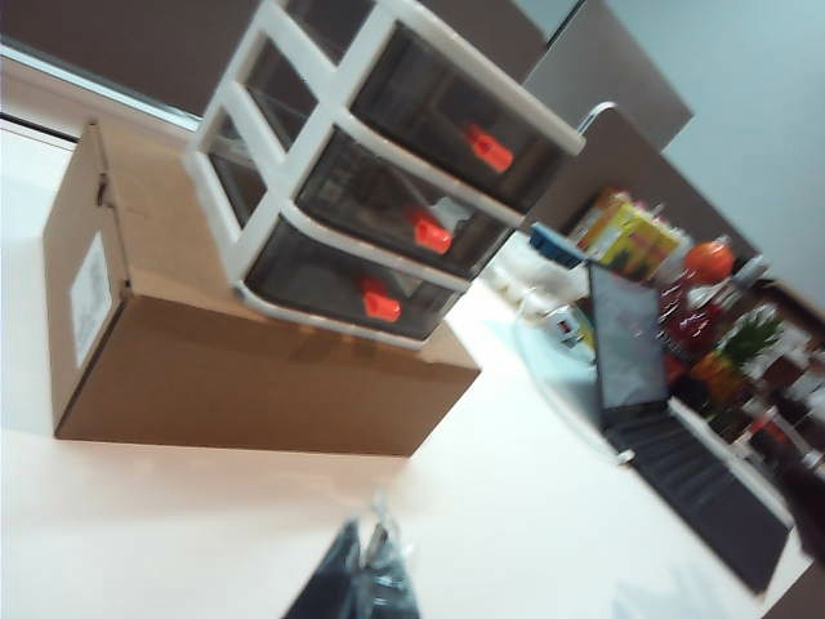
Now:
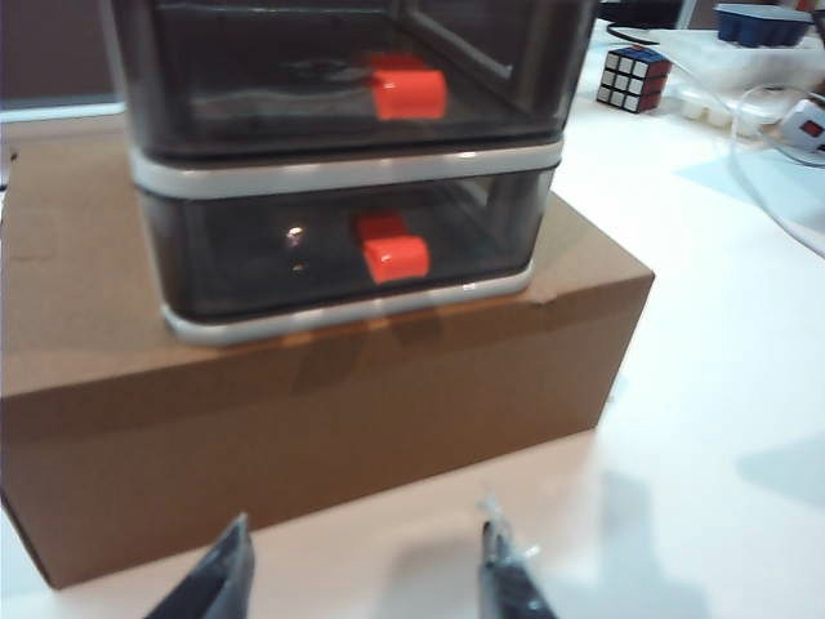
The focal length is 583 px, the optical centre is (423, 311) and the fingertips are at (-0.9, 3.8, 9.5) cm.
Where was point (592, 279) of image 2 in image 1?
[452, 360]
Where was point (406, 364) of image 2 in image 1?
[349, 368]
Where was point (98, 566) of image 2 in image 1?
[97, 432]
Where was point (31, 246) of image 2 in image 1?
[135, 204]
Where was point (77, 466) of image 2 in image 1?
[153, 354]
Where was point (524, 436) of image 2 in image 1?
[372, 444]
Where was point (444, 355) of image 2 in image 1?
[365, 372]
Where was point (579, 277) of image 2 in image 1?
[446, 357]
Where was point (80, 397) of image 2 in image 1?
[189, 314]
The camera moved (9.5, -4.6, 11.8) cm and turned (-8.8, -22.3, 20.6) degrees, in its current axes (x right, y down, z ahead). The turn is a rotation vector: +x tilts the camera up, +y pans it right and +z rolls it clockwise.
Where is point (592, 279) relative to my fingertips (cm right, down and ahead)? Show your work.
In image 1: (452, 360)
Lens distortion: small
With the camera's turn undone = (452, 360) rotated by (8.8, 22.3, -20.6) degrees = (693, 213)
Disparity in x = 693 - 592 = 101 px
Pixels from centre = 693 - 423 = 270 px
Depth = (focal length · move right - pixels from centre · move ahead) / disparity = (583 · 9.5 - 270 · 11.8) / 101 = (5538.5 - 3186) / 101 = 2352.5 / 101 = 23.3 cm
Right of the camera = (x - centre x) · depth / focal length = (592 - 423) · 23.3 / 583 = 6.8 cm
Down from the camera = (y - centre y) · depth / focal length = (279 - 311) · 23.3 / 583 = -1.3 cm
From the fingertips = (right, down, depth) - fingertips = (6.8, -1.3, 23.3) - (-0.9, 3.8, 9.5) = (7.7, -5.1, 13.8) cm
Would the fingertips close on that exact spot? no
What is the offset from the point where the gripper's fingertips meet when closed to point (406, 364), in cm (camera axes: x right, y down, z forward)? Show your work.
In image 1: (349, 368)
Lens distortion: small
With the camera's turn undone = (349, 368) rotated by (8.8, 22.3, -20.6) degrees = (585, 261)
Disparity in x = 585 - 406 = 179 px
Pixels from centre = 585 - 423 = 162 px
Depth = (focal length · move right - pixels from centre · move ahead) / disparity = (583 · 9.5 - 162 · 11.8) / 179 = (5538.5 - 1911.6) / 179 = 3626.9 / 179 = 20.3 cm
Right of the camera = (x - centre x) · depth / focal length = (406 - 423) · 20.3 / 583 = -0.6 cm
Down from the camera = (y - centre y) · depth / focal length = (364 - 311) · 20.3 / 583 = 1.8 cm
From the fingertips = (right, down, depth) - fingertips = (-0.6, 1.8, 20.3) - (-0.9, 3.8, 9.5) = (0.3, -2.0, 10.8) cm
Would the fingertips close on that exact spot? no
